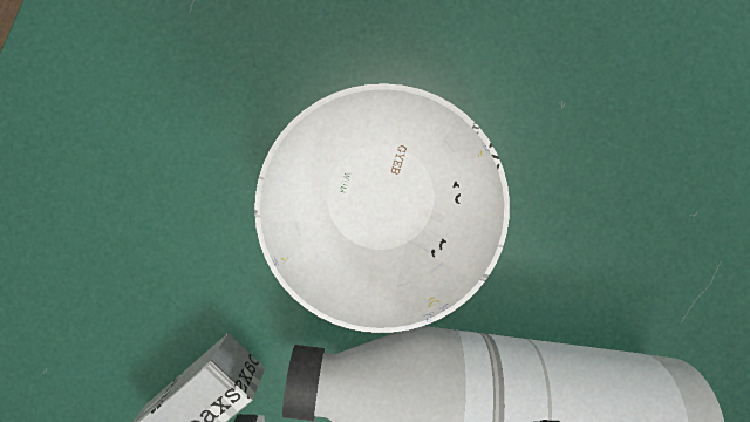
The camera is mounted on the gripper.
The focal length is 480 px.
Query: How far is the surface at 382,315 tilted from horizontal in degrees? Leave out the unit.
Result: 71
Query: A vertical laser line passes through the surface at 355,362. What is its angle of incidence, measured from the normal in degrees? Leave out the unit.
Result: 71
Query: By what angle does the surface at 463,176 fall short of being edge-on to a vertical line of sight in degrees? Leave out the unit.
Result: 39
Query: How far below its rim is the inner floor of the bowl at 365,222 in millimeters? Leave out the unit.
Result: 35
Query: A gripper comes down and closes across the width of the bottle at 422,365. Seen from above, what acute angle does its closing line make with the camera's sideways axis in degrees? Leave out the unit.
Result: 80
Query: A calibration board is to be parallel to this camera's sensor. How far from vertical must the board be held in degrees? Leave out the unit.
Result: 78
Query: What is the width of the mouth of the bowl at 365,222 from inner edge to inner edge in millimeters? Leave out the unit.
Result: 94
